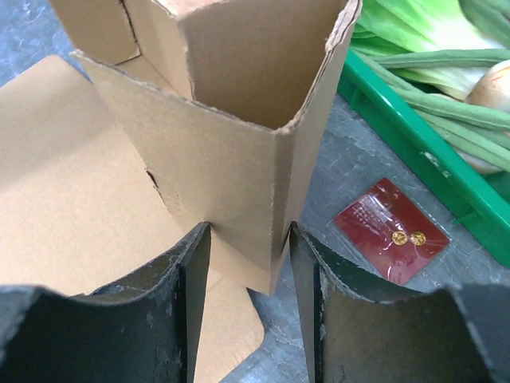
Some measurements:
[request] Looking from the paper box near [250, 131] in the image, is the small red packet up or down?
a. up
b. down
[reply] b.
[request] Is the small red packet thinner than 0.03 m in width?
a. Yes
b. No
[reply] b.
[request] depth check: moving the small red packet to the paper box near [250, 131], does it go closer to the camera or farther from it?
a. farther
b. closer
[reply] b.
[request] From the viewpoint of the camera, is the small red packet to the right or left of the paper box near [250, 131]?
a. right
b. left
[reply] a.
